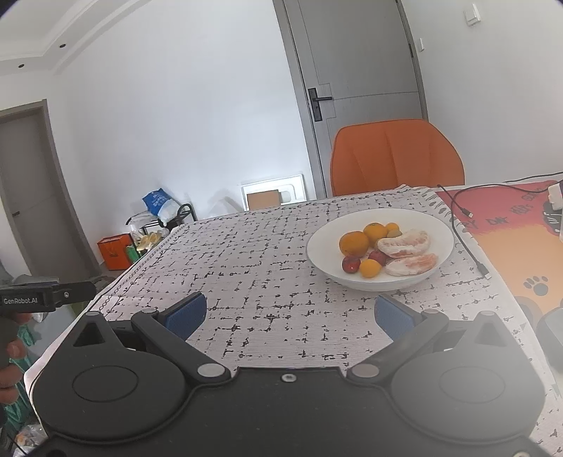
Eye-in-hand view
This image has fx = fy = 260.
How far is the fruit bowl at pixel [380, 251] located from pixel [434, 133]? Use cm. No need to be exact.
68 centimetres
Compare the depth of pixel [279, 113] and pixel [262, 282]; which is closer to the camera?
pixel [262, 282]
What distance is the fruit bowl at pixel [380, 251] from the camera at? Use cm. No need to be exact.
33 centimetres
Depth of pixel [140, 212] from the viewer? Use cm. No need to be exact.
212 centimetres
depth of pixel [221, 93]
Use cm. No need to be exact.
162 centimetres
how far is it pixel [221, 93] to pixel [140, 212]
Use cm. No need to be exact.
129 centimetres
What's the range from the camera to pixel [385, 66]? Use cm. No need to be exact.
140 centimetres
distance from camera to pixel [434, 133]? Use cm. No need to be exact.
76 centimetres
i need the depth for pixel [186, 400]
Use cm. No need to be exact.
4 centimetres
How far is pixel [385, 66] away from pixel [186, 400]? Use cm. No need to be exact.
188 centimetres
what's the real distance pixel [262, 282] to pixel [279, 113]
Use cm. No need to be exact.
155 centimetres
